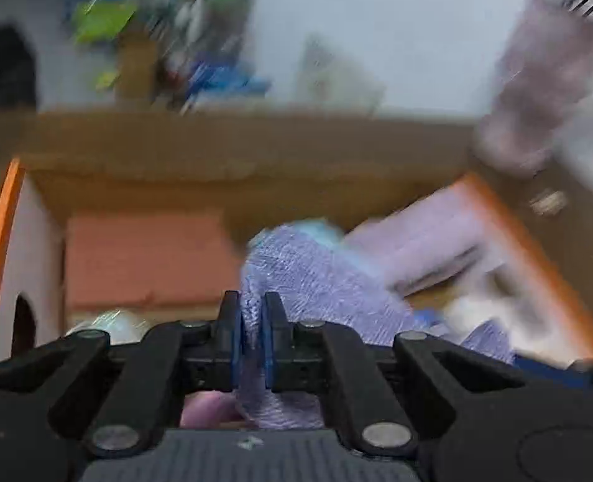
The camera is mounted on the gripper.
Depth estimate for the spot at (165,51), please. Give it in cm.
199.4
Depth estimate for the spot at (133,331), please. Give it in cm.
19.6
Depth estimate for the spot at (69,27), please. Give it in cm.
241.8
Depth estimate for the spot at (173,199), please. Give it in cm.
29.2
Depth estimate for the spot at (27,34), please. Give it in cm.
224.7
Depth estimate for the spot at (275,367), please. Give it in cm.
10.0
